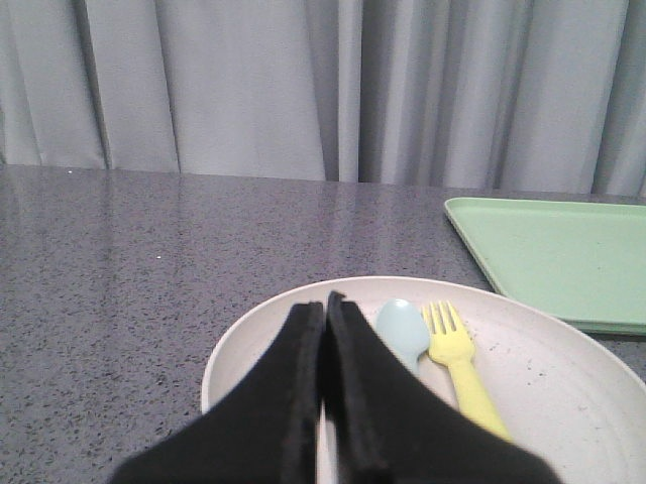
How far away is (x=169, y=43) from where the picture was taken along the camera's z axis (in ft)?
2.011

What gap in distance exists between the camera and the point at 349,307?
117mm

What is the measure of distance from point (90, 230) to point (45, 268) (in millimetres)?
83

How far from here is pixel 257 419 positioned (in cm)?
6.8

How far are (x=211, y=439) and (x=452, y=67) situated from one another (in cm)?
63.5

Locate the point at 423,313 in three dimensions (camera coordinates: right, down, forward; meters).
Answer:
(0.063, 0.060, 0.315)

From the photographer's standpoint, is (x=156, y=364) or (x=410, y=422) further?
(x=156, y=364)

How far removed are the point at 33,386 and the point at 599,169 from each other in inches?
26.60

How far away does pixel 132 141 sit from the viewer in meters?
0.649

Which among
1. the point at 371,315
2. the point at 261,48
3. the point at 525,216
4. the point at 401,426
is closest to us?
the point at 401,426

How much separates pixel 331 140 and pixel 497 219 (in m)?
0.241

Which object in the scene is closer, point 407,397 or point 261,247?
point 407,397

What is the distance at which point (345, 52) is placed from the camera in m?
0.599

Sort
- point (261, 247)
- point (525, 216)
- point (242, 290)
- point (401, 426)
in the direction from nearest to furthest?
point (401, 426) < point (242, 290) < point (261, 247) < point (525, 216)

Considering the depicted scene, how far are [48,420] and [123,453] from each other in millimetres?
45

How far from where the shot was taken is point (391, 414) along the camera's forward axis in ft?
0.229

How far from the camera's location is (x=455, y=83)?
0.636 meters

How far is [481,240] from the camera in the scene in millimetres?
464

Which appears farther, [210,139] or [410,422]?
[210,139]

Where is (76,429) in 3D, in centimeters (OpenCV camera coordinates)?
(-11.1, 9.4, 22.4)

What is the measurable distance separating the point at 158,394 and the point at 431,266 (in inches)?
9.43

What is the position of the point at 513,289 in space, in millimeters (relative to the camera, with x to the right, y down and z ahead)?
(141, 52, 371)

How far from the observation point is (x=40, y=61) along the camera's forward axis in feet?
2.009
